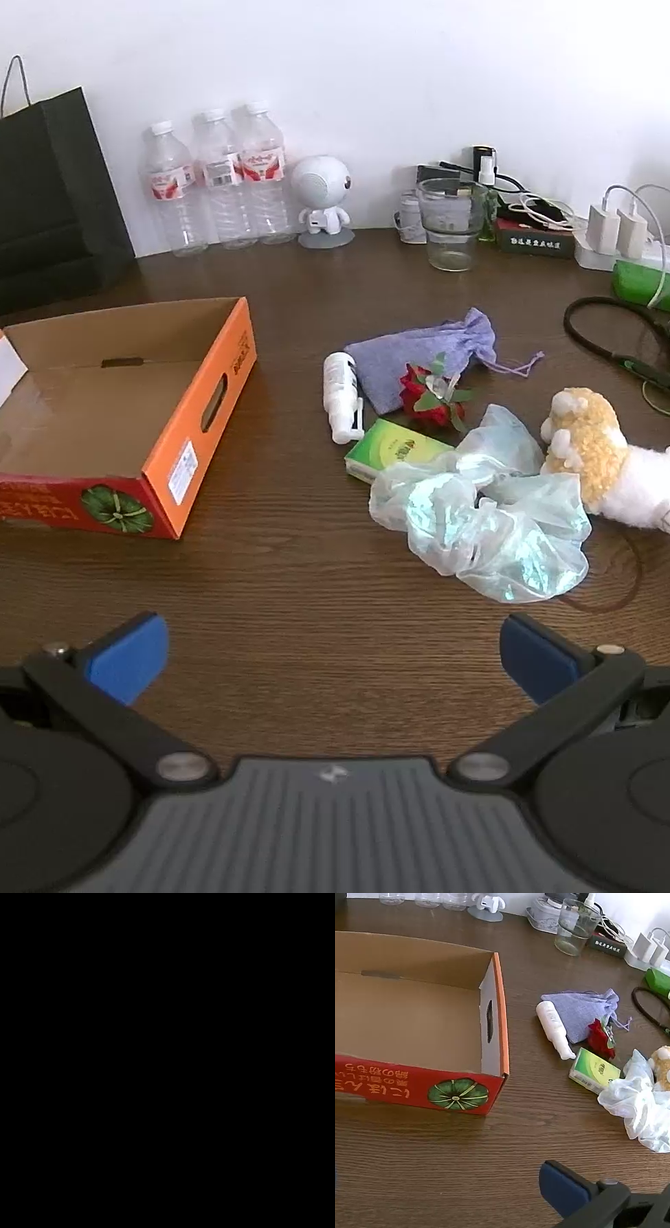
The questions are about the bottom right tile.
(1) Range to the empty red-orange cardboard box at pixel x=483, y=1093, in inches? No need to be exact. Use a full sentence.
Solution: Looking through the camera, the empty red-orange cardboard box at pixel x=483, y=1093 is about 12 inches away.
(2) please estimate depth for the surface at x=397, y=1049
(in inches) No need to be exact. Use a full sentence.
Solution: Looking through the camera, the surface at x=397, y=1049 is about 15 inches away.
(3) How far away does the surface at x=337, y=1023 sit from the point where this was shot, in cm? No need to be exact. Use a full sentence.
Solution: The z-distance from the camera to the surface at x=337, y=1023 is 37 centimeters.
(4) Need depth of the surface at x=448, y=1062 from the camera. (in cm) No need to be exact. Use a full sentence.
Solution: The surface at x=448, y=1062 lies at roughly 38 centimeters from the camera.
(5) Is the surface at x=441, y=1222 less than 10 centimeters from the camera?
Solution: No
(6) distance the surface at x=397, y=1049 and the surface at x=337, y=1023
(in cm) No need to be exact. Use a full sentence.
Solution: The surface at x=397, y=1049 and the surface at x=337, y=1023 sit about 9 centimeters from each other.
